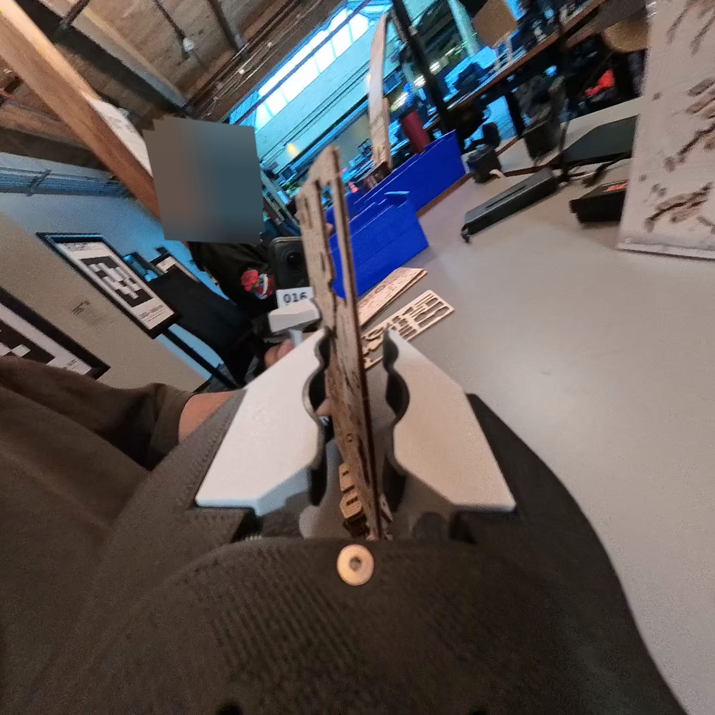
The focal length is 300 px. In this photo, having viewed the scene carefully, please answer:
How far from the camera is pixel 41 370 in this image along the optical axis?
1.122ft

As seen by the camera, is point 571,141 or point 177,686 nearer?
point 177,686

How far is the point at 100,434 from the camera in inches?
13.48

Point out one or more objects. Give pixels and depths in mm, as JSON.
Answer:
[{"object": "grey table", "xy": [580, 387], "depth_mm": 197}]

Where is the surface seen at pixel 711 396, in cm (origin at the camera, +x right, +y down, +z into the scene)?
(18.0, 2.0, 15.3)

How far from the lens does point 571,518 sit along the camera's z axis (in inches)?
2.38

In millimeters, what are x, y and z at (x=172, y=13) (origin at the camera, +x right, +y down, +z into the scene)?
(-2133, -3964, 3461)

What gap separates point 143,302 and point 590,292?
1018 mm

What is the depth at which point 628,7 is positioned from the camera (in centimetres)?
22.7

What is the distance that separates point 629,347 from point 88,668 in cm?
27.0

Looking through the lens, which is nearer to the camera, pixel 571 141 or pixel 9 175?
pixel 571 141

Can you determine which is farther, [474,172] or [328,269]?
[474,172]

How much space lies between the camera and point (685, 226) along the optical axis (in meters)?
0.215

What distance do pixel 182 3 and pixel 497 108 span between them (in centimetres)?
385.5

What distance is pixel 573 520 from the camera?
0.060 m

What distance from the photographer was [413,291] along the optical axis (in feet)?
1.551

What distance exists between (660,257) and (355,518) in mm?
301

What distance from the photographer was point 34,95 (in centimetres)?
301.6
